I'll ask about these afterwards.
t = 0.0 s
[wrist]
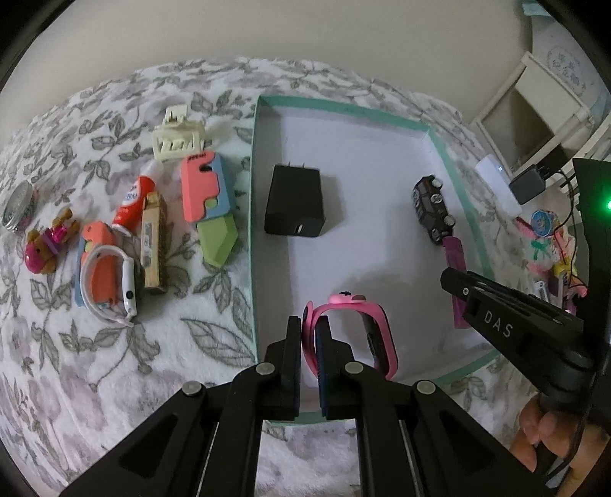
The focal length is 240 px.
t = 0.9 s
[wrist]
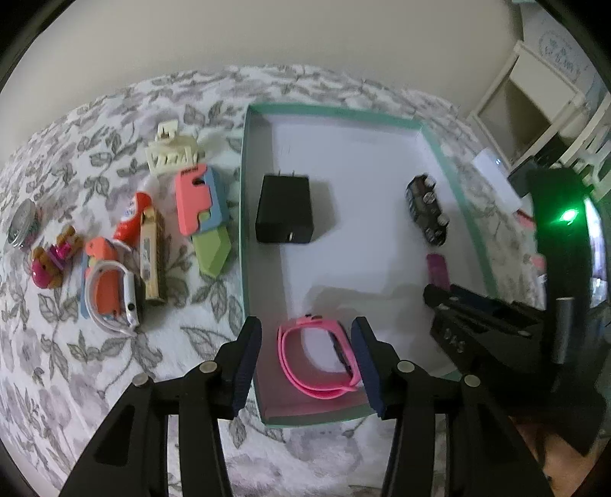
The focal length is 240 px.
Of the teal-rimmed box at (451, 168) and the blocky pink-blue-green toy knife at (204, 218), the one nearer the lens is the blocky pink-blue-green toy knife.
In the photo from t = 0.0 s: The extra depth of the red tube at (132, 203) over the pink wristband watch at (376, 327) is 3.2 centimetres.
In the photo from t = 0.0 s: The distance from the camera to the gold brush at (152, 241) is 14.5 centimetres.
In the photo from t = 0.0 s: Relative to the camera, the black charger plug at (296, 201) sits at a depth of 16.4 centimetres.
